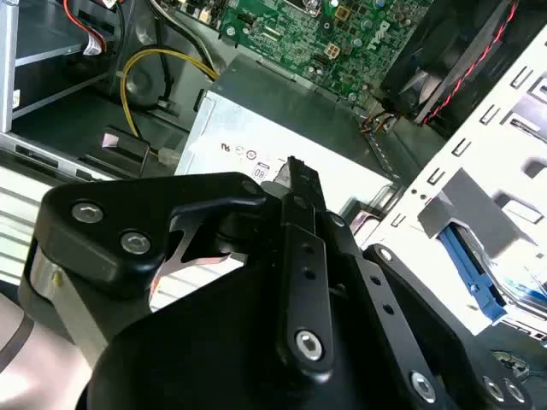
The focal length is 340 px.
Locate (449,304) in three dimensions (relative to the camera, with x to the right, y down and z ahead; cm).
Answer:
(26.9, 15.5, 50.9)

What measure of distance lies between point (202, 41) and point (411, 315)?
0.31m

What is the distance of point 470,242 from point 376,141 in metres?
0.17

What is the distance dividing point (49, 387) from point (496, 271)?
1.612 ft

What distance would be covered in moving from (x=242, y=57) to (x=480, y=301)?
1.017ft

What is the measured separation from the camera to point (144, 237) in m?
0.08

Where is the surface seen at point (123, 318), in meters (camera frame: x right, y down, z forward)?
(-0.031, 0.024, 0.070)

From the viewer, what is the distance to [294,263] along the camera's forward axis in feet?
0.28

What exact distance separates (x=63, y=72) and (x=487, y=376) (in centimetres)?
31.1

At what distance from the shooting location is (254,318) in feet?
0.25

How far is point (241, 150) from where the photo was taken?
21.7 cm

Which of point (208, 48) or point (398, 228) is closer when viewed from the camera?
point (398, 228)

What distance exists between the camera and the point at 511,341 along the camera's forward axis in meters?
1.74

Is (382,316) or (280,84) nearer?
(382,316)

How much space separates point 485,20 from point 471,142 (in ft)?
0.22

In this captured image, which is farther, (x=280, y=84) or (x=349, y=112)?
(x=349, y=112)

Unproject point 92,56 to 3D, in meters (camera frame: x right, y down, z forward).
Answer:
(-0.146, -0.118, 0.272)

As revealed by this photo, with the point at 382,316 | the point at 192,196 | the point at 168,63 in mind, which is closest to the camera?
the point at 382,316

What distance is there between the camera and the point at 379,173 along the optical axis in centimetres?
22.4

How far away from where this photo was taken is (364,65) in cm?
31.6

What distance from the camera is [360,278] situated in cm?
9.3

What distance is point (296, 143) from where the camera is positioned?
0.21 m

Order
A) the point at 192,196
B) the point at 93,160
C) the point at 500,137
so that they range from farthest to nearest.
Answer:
the point at 500,137 > the point at 93,160 > the point at 192,196
